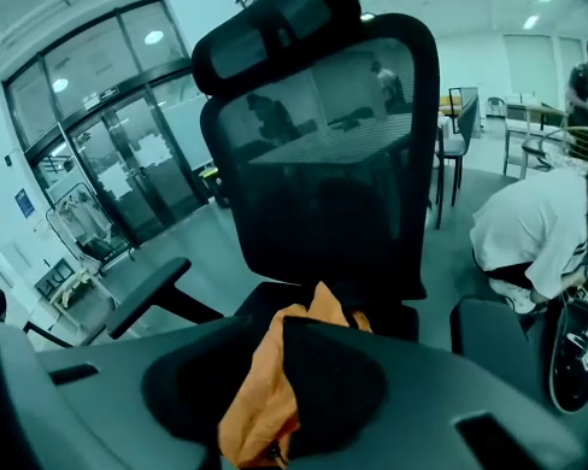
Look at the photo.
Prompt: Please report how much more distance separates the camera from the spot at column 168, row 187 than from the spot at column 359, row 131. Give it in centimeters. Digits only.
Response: 252

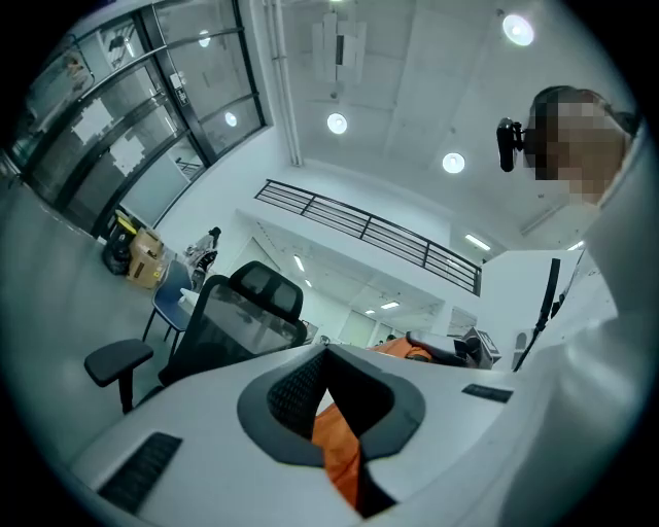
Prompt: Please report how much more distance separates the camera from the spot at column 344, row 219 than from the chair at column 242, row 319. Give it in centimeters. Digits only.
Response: 297

